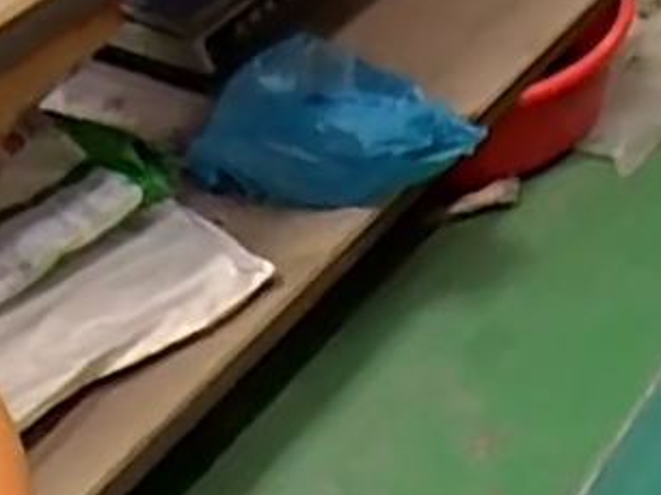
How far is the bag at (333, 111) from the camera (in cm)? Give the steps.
Edges: (196, 132), (485, 132)
Real size ~ 28.9 cm
Size in the image = 485 - 196 = 289 px
Focal length ~ 1210 px
Depth = focal length * real size / size in the image = 1210 * 28.9 / 289 = 121.0 cm
